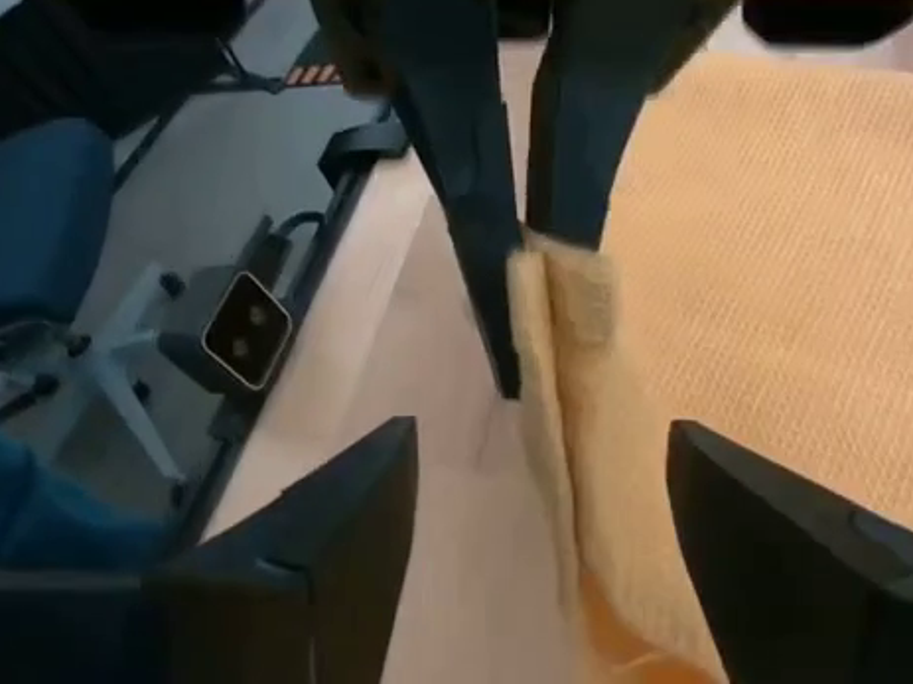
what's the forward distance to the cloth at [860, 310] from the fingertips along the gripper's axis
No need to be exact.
138 mm.
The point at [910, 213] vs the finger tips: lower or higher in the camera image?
Higher.
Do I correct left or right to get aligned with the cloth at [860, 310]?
Right.
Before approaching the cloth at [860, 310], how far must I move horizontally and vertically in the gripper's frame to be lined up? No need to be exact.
135 mm right, 23 mm down.
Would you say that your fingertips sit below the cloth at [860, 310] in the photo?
Yes.
